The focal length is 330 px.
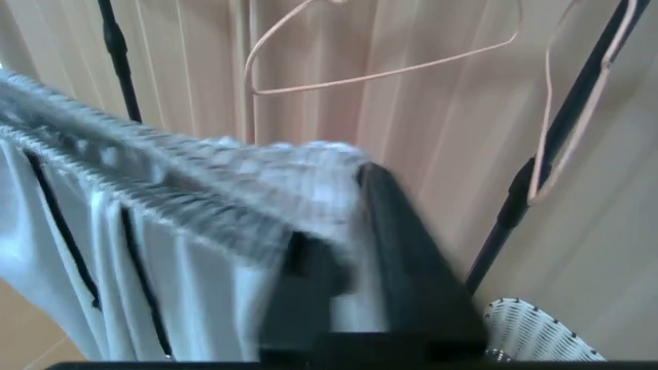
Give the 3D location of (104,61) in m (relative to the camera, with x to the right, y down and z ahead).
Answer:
(-0.659, -0.374, 0.988)

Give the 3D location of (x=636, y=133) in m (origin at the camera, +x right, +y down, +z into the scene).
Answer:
(0.532, -0.091, 0.563)

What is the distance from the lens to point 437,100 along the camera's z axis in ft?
2.209

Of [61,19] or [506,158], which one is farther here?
[61,19]

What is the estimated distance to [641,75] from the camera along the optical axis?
522mm

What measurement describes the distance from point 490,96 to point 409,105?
0.155 metres

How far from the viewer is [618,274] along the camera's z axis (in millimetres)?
698

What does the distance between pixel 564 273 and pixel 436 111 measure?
1.562ft

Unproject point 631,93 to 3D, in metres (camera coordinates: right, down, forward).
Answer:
(0.500, -0.153, 0.538)

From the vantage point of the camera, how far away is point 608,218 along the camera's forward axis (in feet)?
2.127

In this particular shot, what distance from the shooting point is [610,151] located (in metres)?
0.591

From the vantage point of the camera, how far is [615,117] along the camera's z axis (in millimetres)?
564

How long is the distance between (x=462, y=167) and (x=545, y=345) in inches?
14.85

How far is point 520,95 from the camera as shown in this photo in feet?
1.989

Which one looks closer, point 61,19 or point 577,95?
point 577,95

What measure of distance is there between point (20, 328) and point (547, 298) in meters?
1.416

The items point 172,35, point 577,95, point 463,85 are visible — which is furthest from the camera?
point 172,35

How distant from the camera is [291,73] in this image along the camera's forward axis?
777 millimetres

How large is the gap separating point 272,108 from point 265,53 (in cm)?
13.4

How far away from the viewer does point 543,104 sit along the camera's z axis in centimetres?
60.1

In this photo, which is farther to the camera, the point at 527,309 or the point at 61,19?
the point at 61,19

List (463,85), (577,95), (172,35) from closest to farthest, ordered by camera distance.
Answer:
(577,95)
(463,85)
(172,35)

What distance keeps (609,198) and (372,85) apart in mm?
508
